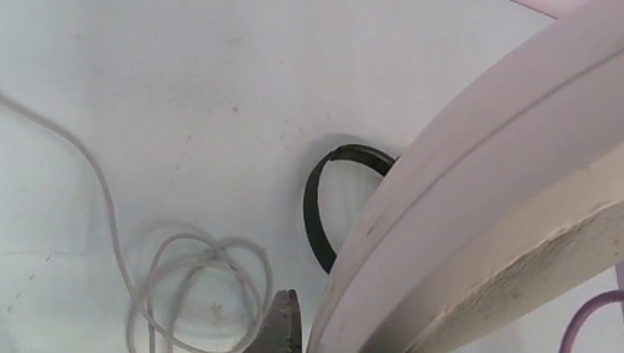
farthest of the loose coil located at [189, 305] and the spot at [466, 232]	The loose coil located at [189, 305]
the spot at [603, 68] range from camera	0.070 m
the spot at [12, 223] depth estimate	0.450 m
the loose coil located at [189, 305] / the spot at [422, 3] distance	0.481 m
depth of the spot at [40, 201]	0.465 m
